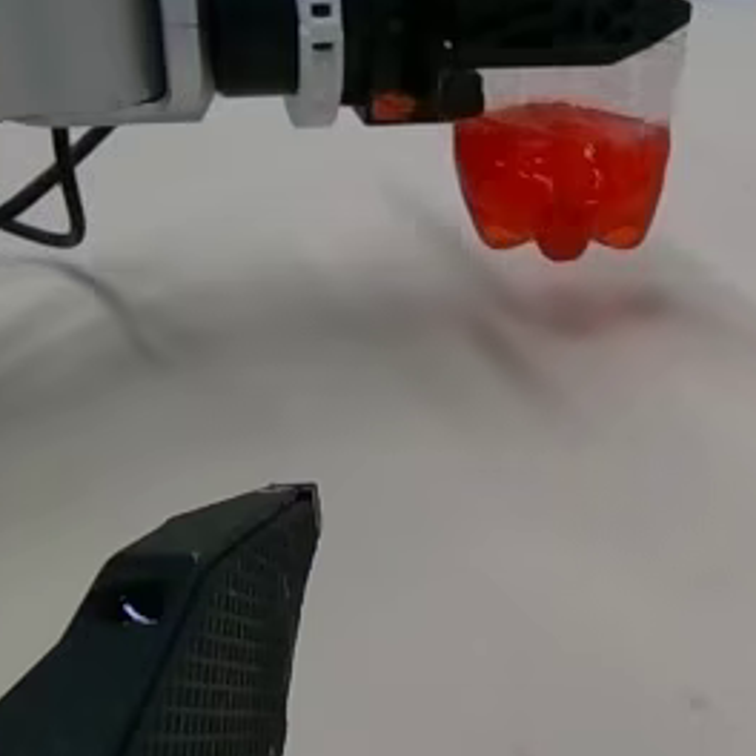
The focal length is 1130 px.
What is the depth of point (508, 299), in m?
0.374
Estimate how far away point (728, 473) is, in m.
0.302
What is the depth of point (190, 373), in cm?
33.1
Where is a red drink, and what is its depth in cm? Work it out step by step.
Position in the image: (562, 178)
Opposite edges: (462, 181), (662, 181)
Size in the image = 662 - 462 = 200 px
Physical size ≈ 6.3 cm
Distance = focal length × physical size / size in the image = 1130 × 6.3 / 200 = 35.6 cm
